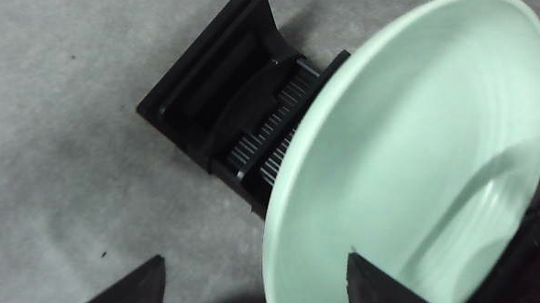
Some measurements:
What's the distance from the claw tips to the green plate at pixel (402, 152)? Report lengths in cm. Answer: approx. 12.4 centimetres
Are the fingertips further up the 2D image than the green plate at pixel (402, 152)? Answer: no
